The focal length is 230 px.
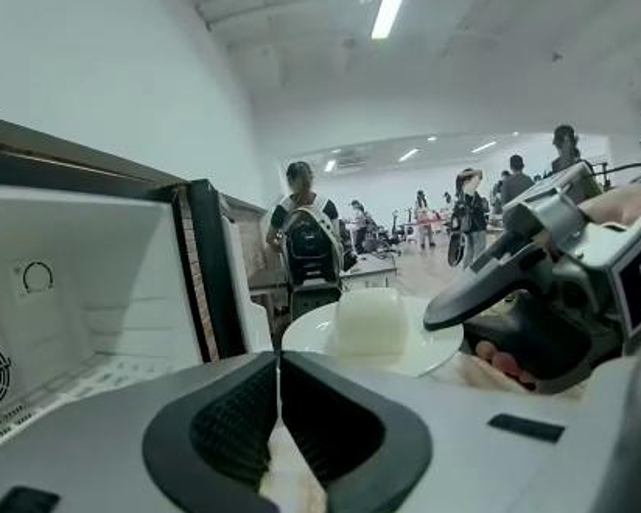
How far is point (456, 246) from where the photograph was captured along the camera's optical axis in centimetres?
286.1

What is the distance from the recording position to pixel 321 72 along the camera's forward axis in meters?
2.694

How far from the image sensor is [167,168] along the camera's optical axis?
0.701 m

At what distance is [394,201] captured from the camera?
4867mm

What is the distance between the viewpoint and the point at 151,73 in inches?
22.61

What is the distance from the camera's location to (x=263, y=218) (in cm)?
289.1

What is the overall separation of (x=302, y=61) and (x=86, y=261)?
330.9 centimetres

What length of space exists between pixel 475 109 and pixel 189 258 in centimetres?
440.3

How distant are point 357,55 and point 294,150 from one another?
162.1cm

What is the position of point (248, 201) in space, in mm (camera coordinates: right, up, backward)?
(-644, 501, -2010)

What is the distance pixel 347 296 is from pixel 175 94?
111.5 cm

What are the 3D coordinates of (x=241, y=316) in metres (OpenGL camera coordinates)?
(-0.104, -0.083, -0.303)

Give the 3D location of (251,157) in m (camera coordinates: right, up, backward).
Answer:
(-0.742, 1.098, -2.383)

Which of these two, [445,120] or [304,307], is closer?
[304,307]

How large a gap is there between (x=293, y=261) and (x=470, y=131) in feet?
11.695

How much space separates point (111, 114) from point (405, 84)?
3.642 m

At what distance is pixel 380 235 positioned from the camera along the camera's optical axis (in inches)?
188.54

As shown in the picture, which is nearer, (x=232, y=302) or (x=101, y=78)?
(x=232, y=302)

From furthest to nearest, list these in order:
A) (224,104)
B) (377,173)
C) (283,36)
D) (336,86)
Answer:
(377,173), (336,86), (283,36), (224,104)

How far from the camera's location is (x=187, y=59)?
2.842ft

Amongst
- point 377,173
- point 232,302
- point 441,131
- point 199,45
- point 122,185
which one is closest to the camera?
point 122,185

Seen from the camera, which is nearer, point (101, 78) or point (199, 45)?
point (101, 78)

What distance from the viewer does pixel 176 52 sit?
745 mm
